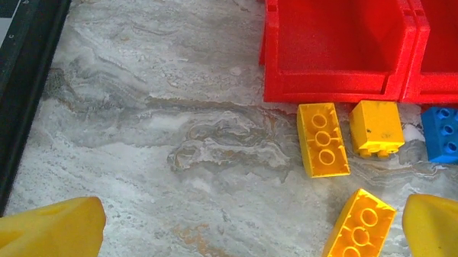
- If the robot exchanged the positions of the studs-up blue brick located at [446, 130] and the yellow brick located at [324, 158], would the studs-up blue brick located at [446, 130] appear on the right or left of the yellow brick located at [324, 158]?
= left
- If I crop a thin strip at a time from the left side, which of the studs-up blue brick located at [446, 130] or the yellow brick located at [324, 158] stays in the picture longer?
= the studs-up blue brick
